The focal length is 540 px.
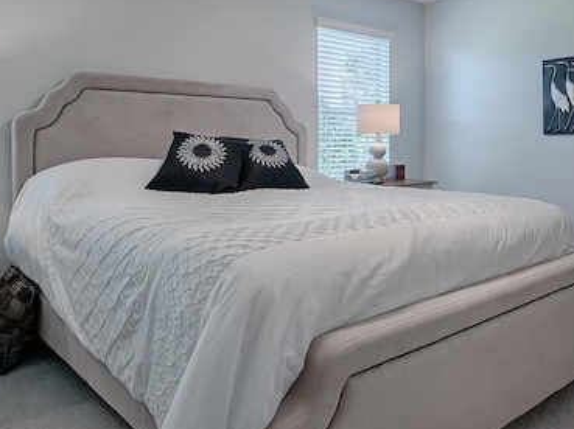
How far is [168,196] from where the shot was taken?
2.51 meters

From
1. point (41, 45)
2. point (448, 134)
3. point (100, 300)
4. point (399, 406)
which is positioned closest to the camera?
point (399, 406)

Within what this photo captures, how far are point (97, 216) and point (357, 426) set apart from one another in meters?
1.26

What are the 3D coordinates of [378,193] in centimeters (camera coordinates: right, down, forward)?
(49, -12, 290)

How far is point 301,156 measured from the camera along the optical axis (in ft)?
13.3

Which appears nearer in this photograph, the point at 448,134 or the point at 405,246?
the point at 405,246

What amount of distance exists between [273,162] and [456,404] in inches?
69.0

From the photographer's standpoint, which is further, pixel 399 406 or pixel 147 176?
pixel 147 176

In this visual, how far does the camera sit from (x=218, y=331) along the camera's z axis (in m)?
1.22

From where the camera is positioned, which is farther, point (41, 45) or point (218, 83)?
point (218, 83)

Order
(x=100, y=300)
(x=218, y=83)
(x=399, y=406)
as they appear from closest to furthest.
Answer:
1. (x=399, y=406)
2. (x=100, y=300)
3. (x=218, y=83)

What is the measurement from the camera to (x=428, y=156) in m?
5.16

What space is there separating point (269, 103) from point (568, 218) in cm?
219

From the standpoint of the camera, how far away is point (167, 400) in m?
1.40

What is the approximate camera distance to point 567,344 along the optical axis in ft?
6.95

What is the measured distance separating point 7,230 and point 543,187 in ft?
12.6

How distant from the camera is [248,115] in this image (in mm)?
3715

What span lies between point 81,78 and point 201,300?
2.21 meters

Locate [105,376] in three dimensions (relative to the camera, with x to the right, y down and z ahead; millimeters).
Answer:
(-623, 553, 1920)

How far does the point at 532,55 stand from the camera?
4.27 metres

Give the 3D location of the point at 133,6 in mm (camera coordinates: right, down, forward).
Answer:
(-955, -1293, 3317)

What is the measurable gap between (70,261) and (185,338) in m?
0.94

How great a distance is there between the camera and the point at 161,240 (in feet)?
5.27
